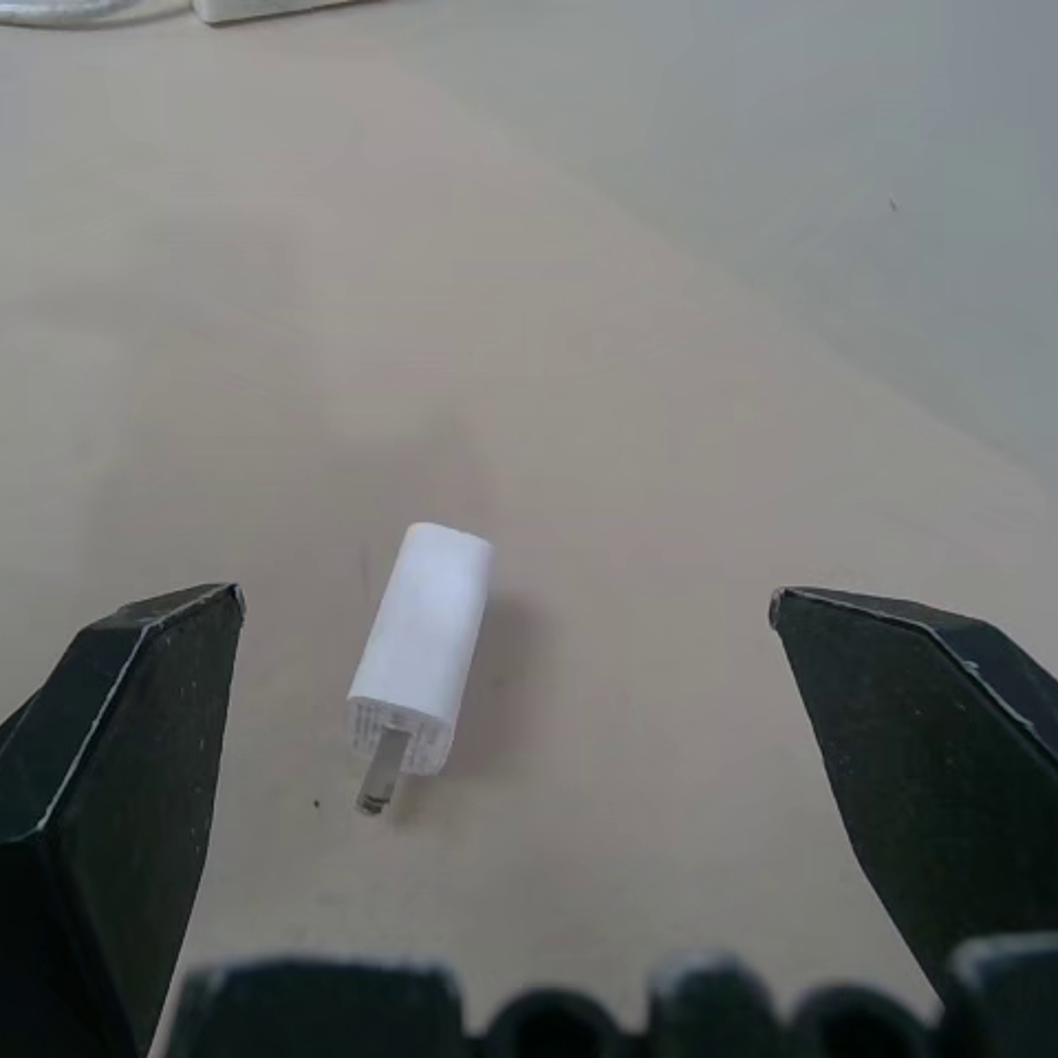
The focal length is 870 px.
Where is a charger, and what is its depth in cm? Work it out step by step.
Position in the image: (426, 642)
Edge pixels: (363, 658), (463, 682)
Span in the image = √((463 − 363)² + (682 − 658)²) = 103 px
Actual span ≈ 1.9 cm
Depth = focal length × actual span / span in the image = 870 × 1.9 / 103 = 16.0 cm
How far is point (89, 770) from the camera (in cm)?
6.2
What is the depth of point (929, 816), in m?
0.07
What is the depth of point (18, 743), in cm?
6.4
